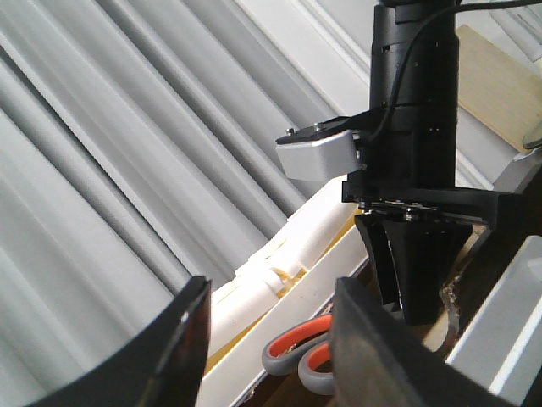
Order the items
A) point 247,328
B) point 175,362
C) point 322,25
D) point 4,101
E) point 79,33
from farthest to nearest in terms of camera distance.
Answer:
1. point 322,25
2. point 79,33
3. point 4,101
4. point 247,328
5. point 175,362

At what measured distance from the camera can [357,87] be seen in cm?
114.4

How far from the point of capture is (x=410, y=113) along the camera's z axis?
0.754ft

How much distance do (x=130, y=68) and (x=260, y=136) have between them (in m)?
0.335

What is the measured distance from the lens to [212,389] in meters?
0.286

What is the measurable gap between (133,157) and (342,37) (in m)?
0.676

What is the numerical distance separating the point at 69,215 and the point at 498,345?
2.541 ft

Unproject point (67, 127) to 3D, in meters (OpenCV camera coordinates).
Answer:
(-0.427, -0.123, 0.879)

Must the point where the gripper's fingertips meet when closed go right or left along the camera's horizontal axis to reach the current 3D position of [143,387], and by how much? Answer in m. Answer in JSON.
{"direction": "left", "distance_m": 0.019}

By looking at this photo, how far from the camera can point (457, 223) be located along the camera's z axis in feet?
0.744

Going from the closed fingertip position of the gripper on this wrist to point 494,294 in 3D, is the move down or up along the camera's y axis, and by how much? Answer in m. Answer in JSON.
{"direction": "down", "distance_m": 0.028}

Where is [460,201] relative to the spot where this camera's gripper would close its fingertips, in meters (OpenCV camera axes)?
(0.093, -0.026, 0.090)

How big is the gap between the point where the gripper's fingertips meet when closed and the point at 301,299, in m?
0.219

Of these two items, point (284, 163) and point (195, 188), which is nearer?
point (284, 163)

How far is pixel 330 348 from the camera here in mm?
112

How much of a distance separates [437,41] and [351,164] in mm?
80

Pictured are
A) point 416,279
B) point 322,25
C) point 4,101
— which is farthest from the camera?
point 322,25

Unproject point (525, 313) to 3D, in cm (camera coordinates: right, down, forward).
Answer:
(14.4, 7.2, 23.9)

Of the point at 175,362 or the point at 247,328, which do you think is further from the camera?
the point at 247,328

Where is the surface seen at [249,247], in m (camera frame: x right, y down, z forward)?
(-0.047, 0.128, 0.883)

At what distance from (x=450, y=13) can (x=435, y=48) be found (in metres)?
0.020

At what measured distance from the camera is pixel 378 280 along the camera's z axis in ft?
0.873

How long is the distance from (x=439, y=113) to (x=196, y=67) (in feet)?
2.935

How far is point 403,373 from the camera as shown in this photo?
0.231 ft

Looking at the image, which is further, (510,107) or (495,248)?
(510,107)

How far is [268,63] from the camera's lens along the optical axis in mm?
1100

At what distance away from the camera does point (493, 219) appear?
0.195m
